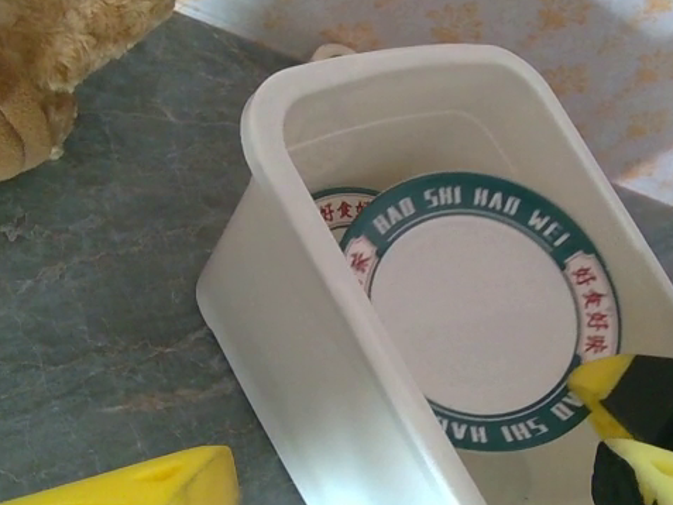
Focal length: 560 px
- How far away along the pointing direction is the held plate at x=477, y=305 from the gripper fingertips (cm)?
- Around 23.0 cm.
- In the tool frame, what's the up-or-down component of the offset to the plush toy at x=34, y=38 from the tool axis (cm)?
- 5.5 cm up.
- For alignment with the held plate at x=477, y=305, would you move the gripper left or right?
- Right.
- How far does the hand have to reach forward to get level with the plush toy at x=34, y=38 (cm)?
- Around 21.7 cm.
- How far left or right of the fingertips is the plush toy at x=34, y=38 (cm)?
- 18.6 cm left.
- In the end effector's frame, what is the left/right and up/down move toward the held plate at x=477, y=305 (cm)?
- 3.8 cm right, 10.0 cm down.
